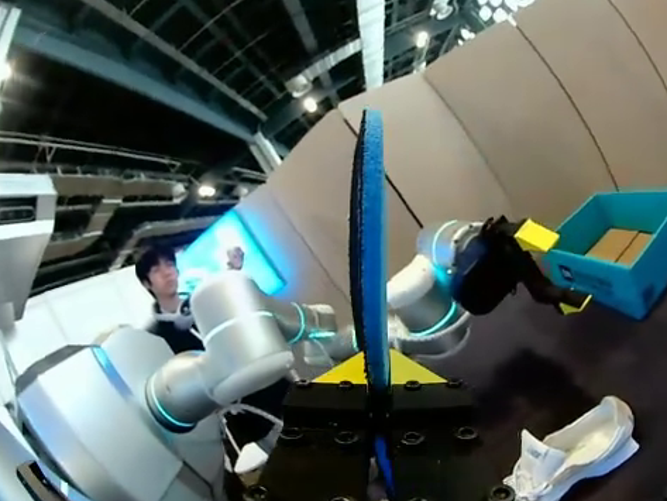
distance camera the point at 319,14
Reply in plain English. The point at 319,14 has a depth from the camera of 412.0 centimeters.
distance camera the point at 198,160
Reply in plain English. The point at 198,160 has a depth from the camera of 609.9 centimeters.
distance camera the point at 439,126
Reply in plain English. The point at 439,126 has a depth from the camera of 173.1 centimeters.
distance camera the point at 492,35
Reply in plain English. The point at 492,35 has a depth from the camera of 140.1 centimeters.
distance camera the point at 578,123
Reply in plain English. The point at 578,123 has a depth from the camera of 134.8 centimeters.
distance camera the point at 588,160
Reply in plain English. The point at 588,160 has a depth from the camera of 140.3 centimeters.
